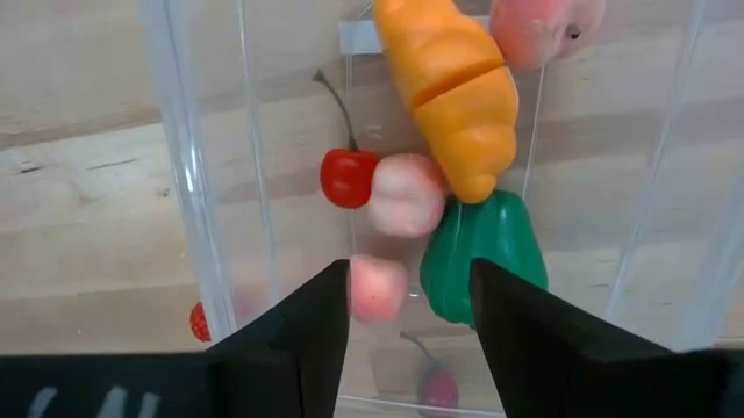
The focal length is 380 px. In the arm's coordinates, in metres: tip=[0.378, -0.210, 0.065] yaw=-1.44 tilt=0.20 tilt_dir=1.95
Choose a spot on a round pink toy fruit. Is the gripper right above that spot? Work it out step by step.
Round pink toy fruit: at (378, 276)
Spot straight below the gripper: (426, 221)
Offset right in the picture ≈ -0.019 m
Offset up in the picture ≈ -0.029 m
Picture right, in the arm's axes = (cos(yaw), sin(yaw)) = (cos(-1.44), sin(-1.44)) = (0.130, -0.991)
Picture up, in the arm's axes = (-sin(yaw), cos(yaw)) = (0.991, 0.130)
Move = offset right × picture right + offset up × picture up = -0.019 × (0.130, -0.991) + (-0.029) × (0.991, 0.130) = (-0.031, 0.015) m
New position = tip + move = (0.378, -0.210) + (-0.031, 0.015) = (0.347, -0.195) m
Length of the move = √((-0.031)² + 0.015²) = 0.034 m
Lined up (within 0.02 m)? 0.034 ≥ 0.02, so no
